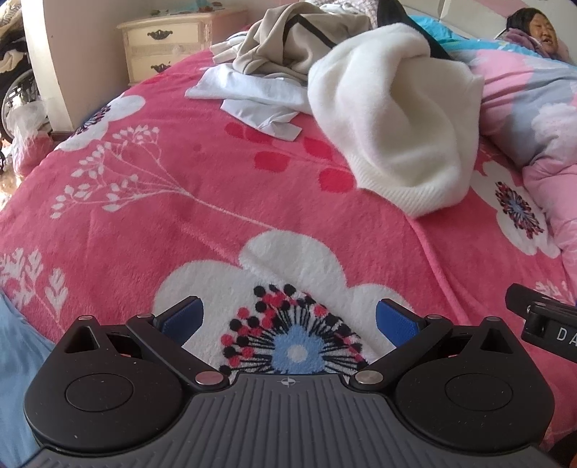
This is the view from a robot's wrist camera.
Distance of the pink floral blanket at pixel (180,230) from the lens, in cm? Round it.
About 25 cm
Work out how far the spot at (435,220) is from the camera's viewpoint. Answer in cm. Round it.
About 30 cm
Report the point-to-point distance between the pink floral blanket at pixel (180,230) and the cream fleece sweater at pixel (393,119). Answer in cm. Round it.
About 26 cm
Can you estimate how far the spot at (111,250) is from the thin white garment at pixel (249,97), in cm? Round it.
About 32 cm
